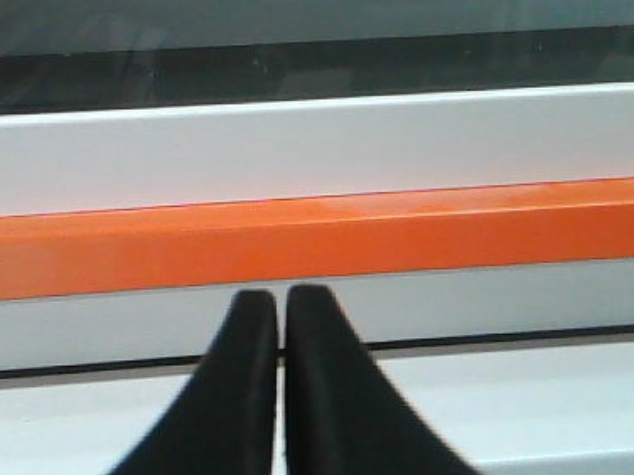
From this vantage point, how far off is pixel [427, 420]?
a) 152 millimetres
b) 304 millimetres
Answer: b
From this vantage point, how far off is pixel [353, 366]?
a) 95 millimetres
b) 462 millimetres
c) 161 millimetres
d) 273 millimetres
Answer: a
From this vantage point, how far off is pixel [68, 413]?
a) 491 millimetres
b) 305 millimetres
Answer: b
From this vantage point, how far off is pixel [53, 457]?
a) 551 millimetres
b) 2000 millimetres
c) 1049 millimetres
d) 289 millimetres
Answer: d
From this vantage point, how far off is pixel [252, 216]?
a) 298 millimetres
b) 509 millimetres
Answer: a
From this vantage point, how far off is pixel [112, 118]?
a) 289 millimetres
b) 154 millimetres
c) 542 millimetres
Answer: a
